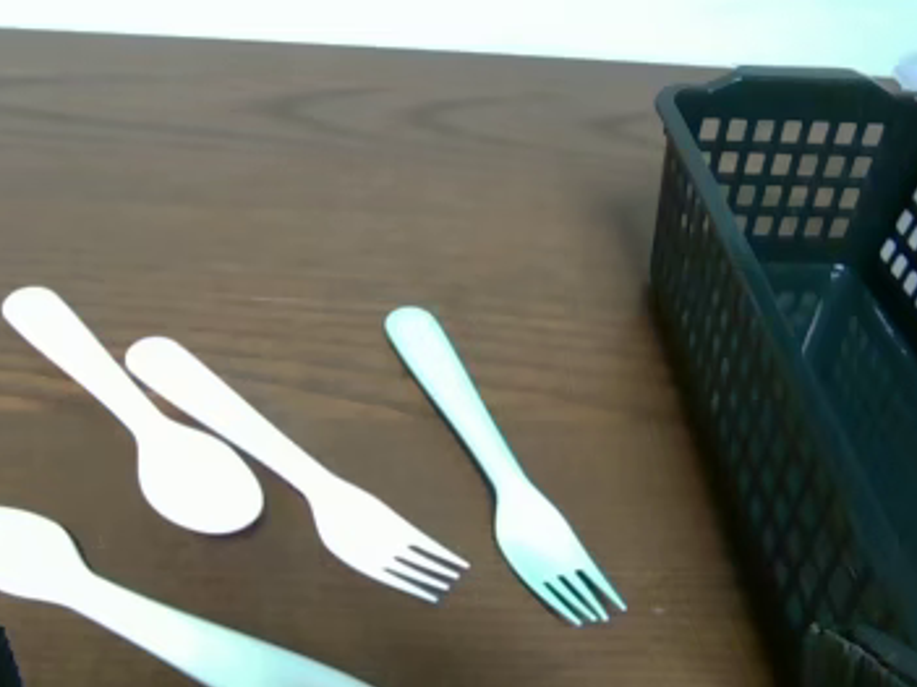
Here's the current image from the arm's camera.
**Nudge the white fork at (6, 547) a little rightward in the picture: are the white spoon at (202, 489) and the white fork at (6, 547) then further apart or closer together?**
Closer together

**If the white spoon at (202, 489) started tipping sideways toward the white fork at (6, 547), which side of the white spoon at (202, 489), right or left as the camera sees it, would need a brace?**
Left

